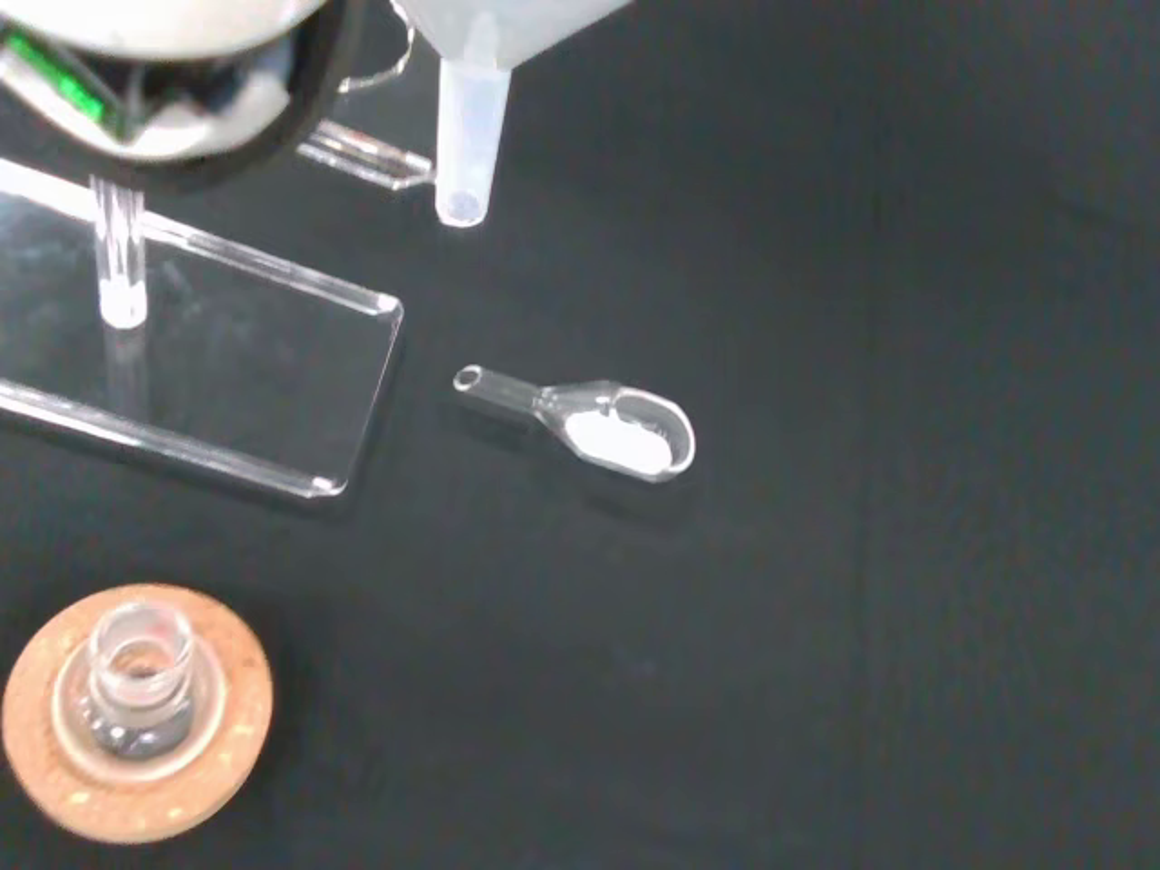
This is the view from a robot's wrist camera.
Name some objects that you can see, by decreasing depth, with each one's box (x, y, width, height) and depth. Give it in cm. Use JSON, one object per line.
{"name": "clear glass tube", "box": [297, 120, 138, 70], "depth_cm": 49.9}
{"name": "glass weighing scoop", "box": [453, 364, 243, 118], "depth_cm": 47.7}
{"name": "white powder", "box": [564, 410, 108, 65], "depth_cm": 47.4}
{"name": "clear glass tube", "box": [455, 366, 87, 51], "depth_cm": 46.6}
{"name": "clear plastic tray", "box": [0, 160, 402, 338], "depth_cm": 44.1}
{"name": "clear glass tube", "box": [91, 178, 56, 152], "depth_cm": 38.6}
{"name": "clear glass tube", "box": [80, 604, 114, 155], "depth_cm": 31.3}

